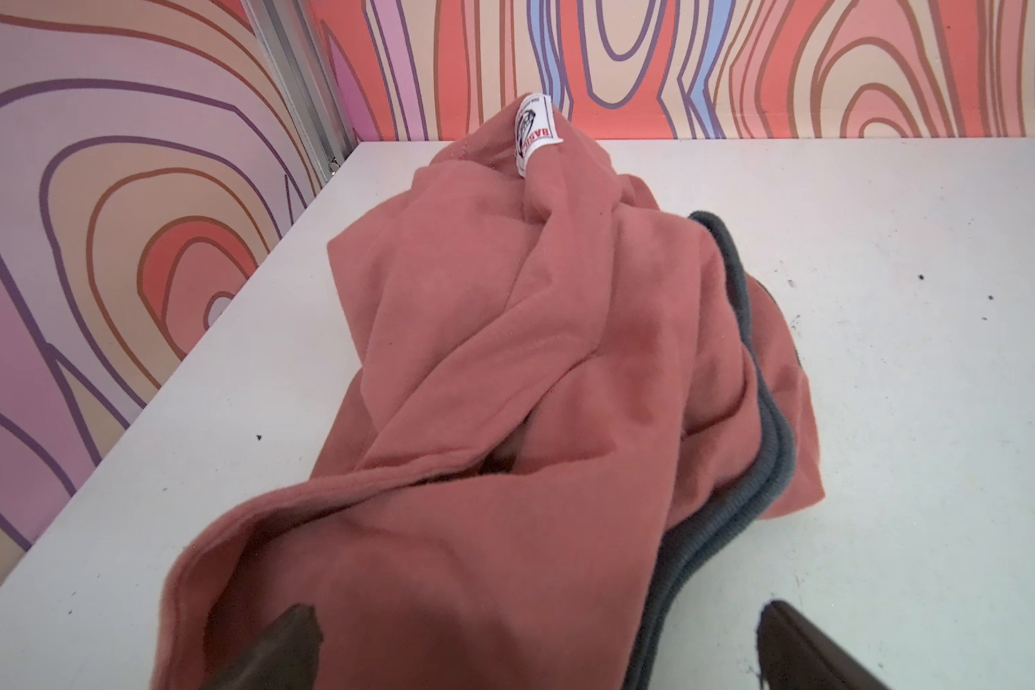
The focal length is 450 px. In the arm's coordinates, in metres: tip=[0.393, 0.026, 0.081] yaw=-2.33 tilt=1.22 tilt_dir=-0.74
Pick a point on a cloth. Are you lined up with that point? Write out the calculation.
Cloth: pixel (548, 418)
Where the gripper would land if lowered straight down: (539, 668)
Error right in the picture ≈ 0.005 m
Error up in the picture ≈ 0.063 m
Picture right, in the arm's axes = (cos(yaw), sin(yaw)) = (cos(-2.33), sin(-2.33)) = (-0.688, -0.725)
Picture up, in the arm's axes = (-sin(yaw), cos(yaw)) = (0.725, -0.688)
Move = error right * picture right + error up * picture up = 0.005 * (-0.688, -0.725) + 0.063 * (0.725, -0.688) = (0.042, -0.047) m
Goal = tip + move = (0.393, 0.026) + (0.042, -0.047) = (0.435, -0.021) m
Distance to move = sqrt(0.042^2 + (-0.047)^2) = 0.063 m
Lined up (within 0.02 m)? 0.063 >= 0.02, so no
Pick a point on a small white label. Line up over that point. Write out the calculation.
Small white label: pixel (534, 122)
Where the gripper would land if lowered straight down: (539, 668)
Error right in the picture ≈ 0.005 m
Error up in the picture ≈ 0.177 m
Picture right, in the arm's axes = (cos(yaw), sin(yaw)) = (cos(-2.33), sin(-2.33)) = (-0.688, -0.725)
Picture up, in the arm's axes = (-sin(yaw), cos(yaw)) = (0.725, -0.688)
Move = error right * picture right + error up * picture up = 0.005 * (-0.688, -0.725) + 0.177 * (0.725, -0.688) = (0.125, -0.125) m
Goal = tip + move = (0.393, 0.026) + (0.125, -0.125) = (0.518, -0.099) m
Distance to move = sqrt(0.125^2 + (-0.125)^2) = 0.177 m
Lined up already (within 0.02 m)? 0.177 >= 0.02, so no
